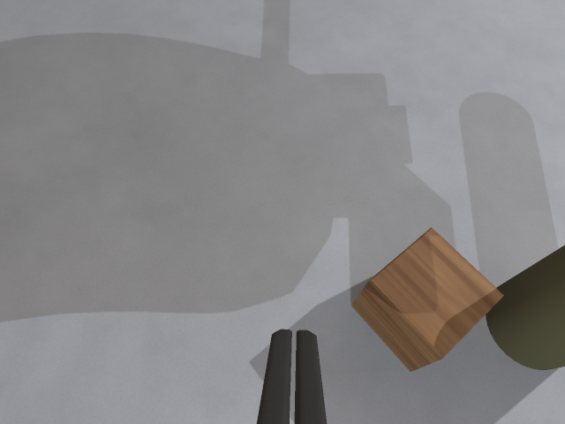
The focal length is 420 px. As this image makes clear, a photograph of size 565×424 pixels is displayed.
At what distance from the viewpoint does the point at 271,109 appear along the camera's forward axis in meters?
0.24

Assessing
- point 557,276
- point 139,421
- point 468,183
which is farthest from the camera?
point 468,183

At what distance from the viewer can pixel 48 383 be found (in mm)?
170

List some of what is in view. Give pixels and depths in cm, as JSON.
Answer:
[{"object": "block", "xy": [425, 300], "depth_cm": 15.5}]

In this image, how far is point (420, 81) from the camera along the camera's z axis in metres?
0.26

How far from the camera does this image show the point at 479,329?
7.37 inches

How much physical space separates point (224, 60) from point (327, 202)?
0.12 m

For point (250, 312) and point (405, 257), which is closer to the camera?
point (405, 257)

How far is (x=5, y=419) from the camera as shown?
0.16 meters

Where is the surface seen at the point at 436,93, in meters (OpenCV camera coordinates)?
(0.094, -0.073, 0.254)

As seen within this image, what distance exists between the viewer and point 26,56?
254 mm

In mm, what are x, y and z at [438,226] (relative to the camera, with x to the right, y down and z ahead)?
(79, 7, 211)

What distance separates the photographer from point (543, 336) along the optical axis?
6.15 inches

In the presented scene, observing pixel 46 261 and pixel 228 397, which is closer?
pixel 228 397

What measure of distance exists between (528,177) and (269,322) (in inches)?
6.38

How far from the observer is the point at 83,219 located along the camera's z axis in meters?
0.20

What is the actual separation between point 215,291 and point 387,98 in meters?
0.15

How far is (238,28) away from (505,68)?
0.17 m
